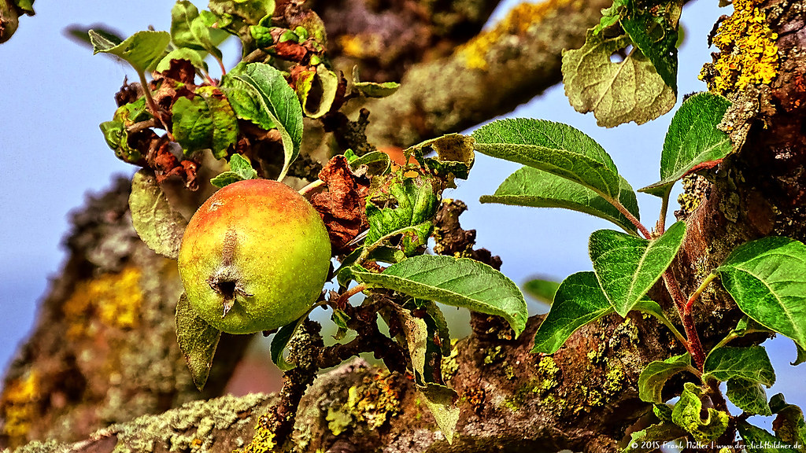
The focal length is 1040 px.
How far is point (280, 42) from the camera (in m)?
0.49
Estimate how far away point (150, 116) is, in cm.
48.4
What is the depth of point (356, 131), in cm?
50.8
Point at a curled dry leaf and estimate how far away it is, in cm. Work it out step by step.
Pixel: (341, 203)
Edge pixels: (338, 156), (345, 251)
Apparent size = sqrt((345 - 338)**2 + (251 - 156)**2) = 95 px
True size ~ 3.9 cm
Distance from the camera = focal length * true size / apparent size = 1040 * 3.9 / 95 = 42.7 cm
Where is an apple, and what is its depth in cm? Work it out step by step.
Pixel: (253, 256)
Edge pixels: (208, 322), (298, 193)
Apparent size = sqrt((298 - 208)**2 + (322 - 193)**2) = 157 px
True size ~ 5.9 cm
Distance from the camera = focal length * true size / apparent size = 1040 * 5.9 / 157 = 39.1 cm
